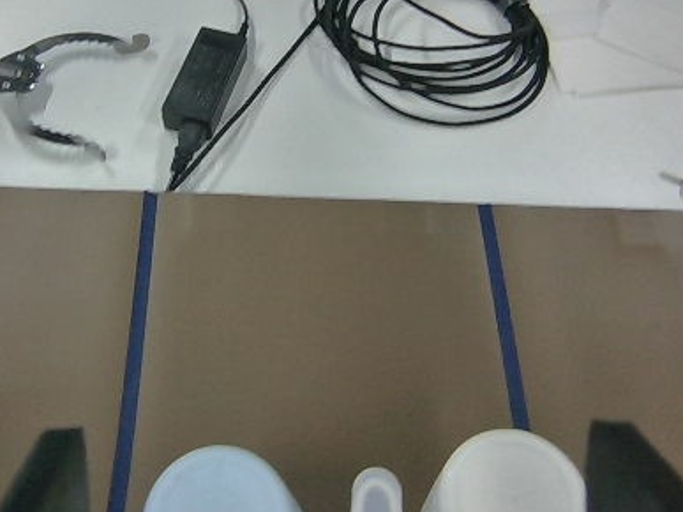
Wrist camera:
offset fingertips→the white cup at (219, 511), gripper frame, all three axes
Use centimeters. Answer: left 3.2 centimetres; down 9.5 centimetres; forward 14.0 centimetres
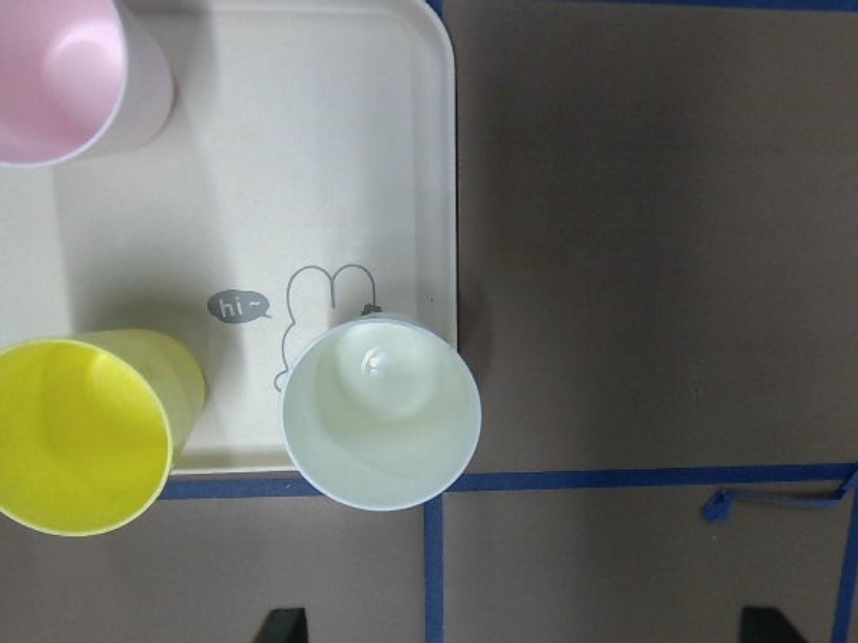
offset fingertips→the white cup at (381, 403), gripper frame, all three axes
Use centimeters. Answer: left 6.1 centimetres; up 1.8 centimetres; forward 19.7 centimetres
